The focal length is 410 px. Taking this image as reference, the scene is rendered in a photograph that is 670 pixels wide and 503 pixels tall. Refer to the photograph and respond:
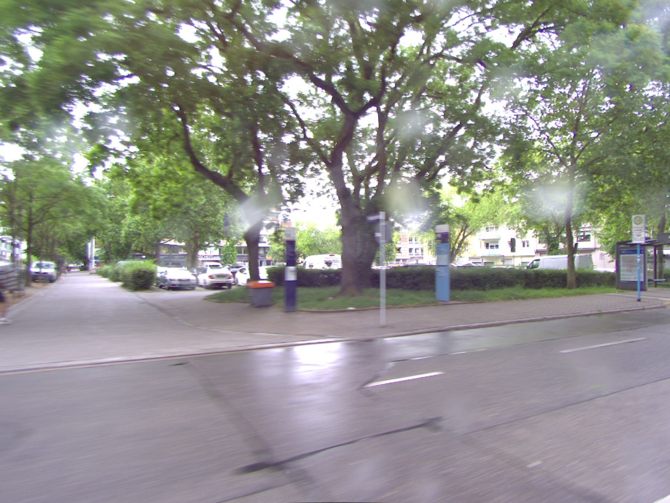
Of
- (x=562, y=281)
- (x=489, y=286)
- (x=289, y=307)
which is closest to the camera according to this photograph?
(x=289, y=307)

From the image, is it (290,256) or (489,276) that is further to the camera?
(489,276)

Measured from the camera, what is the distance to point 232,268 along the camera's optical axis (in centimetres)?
3225

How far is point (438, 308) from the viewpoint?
12935mm

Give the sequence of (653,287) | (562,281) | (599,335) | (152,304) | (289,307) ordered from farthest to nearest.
(562,281)
(653,287)
(152,304)
(289,307)
(599,335)

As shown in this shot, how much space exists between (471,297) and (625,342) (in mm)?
7847

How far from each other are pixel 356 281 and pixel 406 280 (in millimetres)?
2642

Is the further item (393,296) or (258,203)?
(258,203)

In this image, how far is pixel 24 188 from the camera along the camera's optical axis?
2646 centimetres

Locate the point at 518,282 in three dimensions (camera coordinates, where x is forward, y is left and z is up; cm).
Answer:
(2205, -987, -162)

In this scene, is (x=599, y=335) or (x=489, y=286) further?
(x=489, y=286)

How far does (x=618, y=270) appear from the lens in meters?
23.2

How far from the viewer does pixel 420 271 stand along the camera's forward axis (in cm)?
1865

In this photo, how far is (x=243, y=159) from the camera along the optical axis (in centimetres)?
1818

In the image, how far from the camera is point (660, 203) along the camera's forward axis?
80.6 feet

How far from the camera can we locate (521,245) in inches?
2523

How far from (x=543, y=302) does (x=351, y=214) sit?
7509 millimetres

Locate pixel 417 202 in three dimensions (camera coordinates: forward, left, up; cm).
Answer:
(1865, -374, 213)

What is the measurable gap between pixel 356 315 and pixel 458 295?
233 inches

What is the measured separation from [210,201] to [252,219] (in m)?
31.0

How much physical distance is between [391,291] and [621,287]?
14.1m

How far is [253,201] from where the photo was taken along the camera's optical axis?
2211 centimetres

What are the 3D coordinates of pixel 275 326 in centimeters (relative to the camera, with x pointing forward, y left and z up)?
(993, 144, -173)
